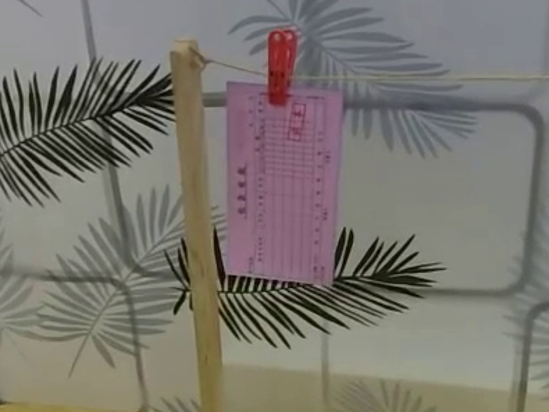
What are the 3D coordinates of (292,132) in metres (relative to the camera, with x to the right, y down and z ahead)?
(0.014, -0.056, 0.509)

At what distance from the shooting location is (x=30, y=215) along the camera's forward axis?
73.5 centimetres

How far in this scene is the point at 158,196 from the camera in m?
0.694

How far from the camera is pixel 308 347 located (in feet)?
2.353

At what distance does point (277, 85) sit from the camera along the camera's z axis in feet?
1.631

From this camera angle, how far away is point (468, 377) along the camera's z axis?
681 millimetres

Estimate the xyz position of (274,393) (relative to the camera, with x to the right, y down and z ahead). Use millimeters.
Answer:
(1, 221, 758)

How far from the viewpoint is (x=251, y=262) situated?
555mm

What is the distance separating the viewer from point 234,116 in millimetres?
524

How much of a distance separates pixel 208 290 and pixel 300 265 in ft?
0.248

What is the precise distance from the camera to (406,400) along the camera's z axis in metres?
0.710

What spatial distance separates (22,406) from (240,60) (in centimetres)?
51.2

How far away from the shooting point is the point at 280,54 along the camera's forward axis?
491mm

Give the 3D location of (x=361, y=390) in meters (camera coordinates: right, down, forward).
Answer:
(0.090, 0.209, 0.720)
